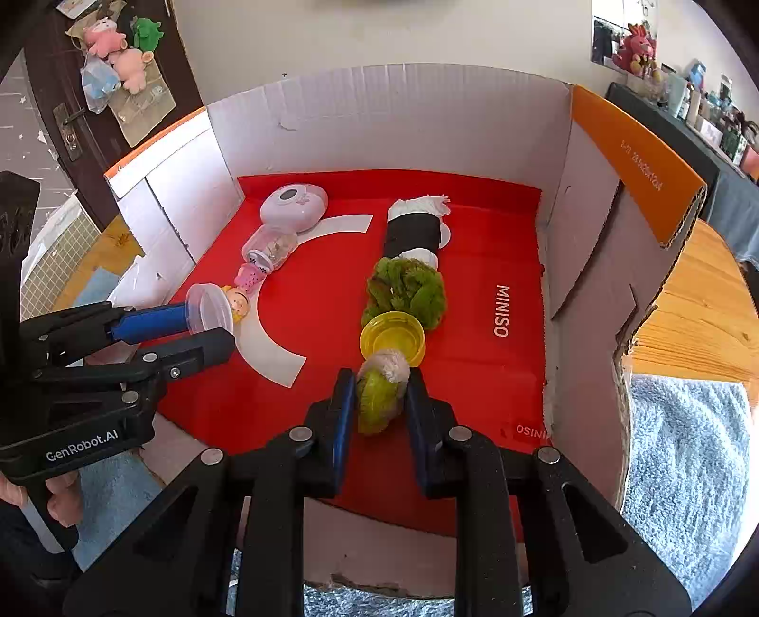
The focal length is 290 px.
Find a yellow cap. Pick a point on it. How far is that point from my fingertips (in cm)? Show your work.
Where the fingertips would meet: pixel (379, 383), depth ~ 12.9 cm
Yellow cap: pixel (392, 338), depth ~ 13.9 cm
Forward = object depth - fingertip depth = 13.9 - 12.9 = 1.0 cm
Right of the fingertips ~ 0.6 cm
Down from the fingertips ~ -2.0 cm
Distance = sqrt(forward**2 + right**2 + down**2) = sqrt(1.0**2 + 0.6**2 + (-2.0)**2) = 2.3 cm
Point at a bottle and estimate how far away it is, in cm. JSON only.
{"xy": [270, 247], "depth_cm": 18.2}
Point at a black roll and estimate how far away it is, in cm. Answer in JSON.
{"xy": [415, 228], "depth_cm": 17.0}
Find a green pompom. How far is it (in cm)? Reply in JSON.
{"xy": [406, 292], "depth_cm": 14.0}
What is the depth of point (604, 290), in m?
0.093
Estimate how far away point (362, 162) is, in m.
0.200
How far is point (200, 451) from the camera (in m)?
0.113
